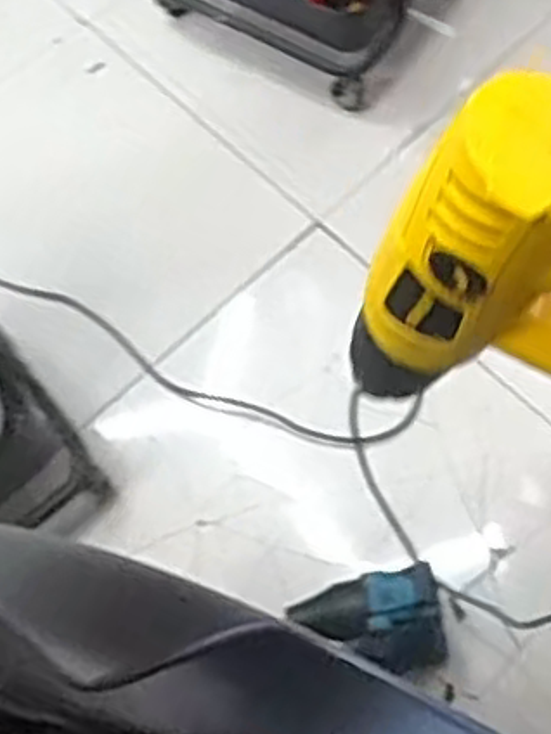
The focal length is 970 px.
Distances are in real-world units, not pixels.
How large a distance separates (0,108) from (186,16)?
35.7 centimetres

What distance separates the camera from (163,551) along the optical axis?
4.346 feet

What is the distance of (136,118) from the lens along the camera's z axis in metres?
1.65

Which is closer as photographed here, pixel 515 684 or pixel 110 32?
pixel 515 684

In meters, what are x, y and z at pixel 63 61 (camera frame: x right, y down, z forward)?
(-0.364, -0.524, 1.661)

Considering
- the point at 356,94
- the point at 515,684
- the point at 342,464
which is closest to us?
the point at 515,684

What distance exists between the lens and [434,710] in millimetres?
545

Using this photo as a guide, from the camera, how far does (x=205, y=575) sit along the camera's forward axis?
1.31 meters

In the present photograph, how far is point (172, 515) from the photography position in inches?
52.44

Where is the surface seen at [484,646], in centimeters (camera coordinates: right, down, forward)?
(25.1, 32.5, 120.8)

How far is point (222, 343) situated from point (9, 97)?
0.62m

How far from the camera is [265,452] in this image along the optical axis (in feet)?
4.39

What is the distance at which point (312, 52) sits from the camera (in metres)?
1.47

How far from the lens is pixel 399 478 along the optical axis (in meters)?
1.31

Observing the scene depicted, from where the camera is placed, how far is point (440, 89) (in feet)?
5.04

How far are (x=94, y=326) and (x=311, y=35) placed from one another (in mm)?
538

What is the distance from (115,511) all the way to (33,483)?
12.3 cm

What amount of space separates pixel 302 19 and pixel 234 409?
592 mm

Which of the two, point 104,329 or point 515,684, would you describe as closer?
point 515,684

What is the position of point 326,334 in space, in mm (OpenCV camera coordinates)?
(76, -50, 1448)

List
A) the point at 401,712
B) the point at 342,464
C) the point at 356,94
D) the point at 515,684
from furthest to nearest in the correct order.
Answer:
the point at 356,94 → the point at 342,464 → the point at 515,684 → the point at 401,712

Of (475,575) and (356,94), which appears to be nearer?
(475,575)

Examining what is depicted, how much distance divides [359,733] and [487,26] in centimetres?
129.6
